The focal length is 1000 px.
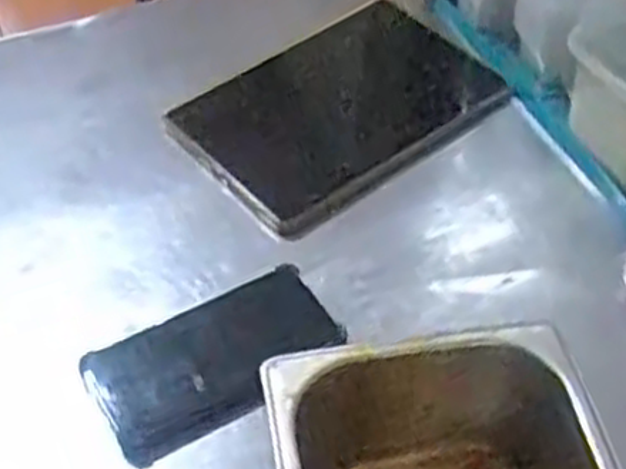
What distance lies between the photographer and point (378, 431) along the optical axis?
1.985ft

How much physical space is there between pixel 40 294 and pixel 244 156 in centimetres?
20.2

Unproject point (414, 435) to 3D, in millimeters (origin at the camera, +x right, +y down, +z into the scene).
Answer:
(62, 122, 610)

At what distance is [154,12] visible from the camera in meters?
0.941

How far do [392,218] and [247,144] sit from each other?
0.144 metres

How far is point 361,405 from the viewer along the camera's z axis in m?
0.591

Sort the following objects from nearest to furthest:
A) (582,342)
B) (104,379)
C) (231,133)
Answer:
(104,379), (582,342), (231,133)

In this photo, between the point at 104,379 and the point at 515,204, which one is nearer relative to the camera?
the point at 104,379

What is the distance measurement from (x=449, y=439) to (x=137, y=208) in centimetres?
30.7

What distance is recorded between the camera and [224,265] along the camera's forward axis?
731 millimetres

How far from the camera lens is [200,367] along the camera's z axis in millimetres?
673

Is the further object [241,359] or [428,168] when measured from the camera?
[428,168]

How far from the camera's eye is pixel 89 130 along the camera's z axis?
0.826 metres

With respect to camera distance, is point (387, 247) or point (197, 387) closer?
point (197, 387)

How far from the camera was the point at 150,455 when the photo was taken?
2.084 ft

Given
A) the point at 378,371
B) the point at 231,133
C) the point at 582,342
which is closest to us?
the point at 378,371

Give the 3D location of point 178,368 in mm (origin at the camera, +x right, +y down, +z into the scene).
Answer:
(-89, 89, 671)

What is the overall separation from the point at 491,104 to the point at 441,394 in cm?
32.8

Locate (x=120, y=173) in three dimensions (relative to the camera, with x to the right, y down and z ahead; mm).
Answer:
(-153, -49, 802)

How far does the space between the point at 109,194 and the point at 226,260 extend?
0.390ft

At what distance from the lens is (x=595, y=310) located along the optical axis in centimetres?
74.4

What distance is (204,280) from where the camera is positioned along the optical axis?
721 millimetres

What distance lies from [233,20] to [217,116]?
0.114 meters
